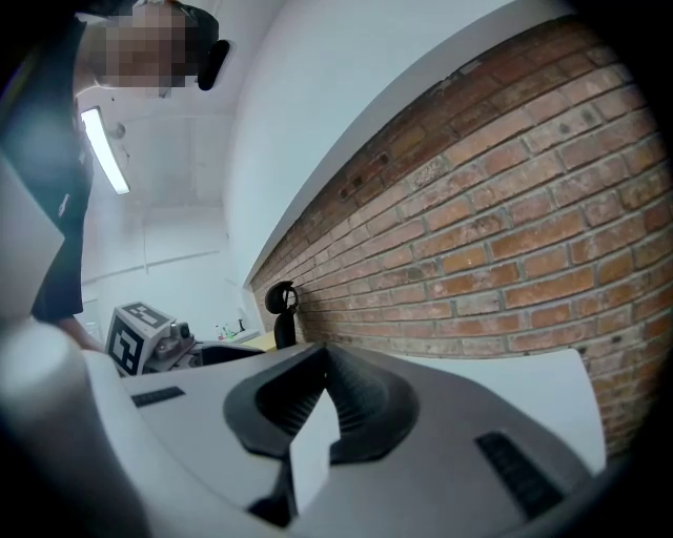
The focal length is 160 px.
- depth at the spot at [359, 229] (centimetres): 54.0
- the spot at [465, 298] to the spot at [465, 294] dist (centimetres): 1.1
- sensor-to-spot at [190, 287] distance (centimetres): 176.6
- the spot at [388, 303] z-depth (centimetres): 50.5
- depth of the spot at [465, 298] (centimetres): 32.2
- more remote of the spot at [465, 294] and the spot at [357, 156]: spot at [357, 156]
